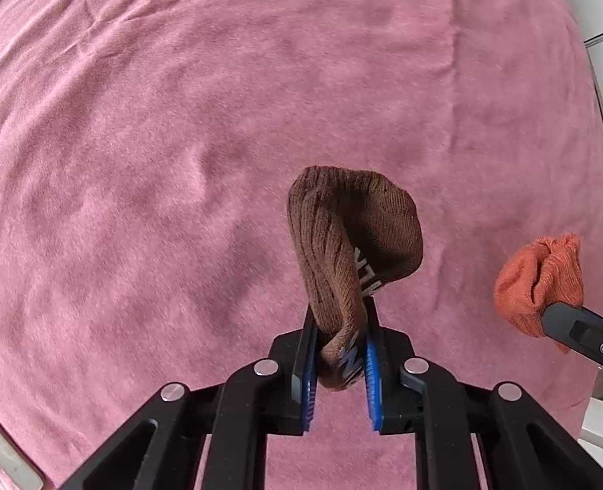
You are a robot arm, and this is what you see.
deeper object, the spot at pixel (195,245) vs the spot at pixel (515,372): the spot at pixel (515,372)
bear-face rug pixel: no bear-face rug in view
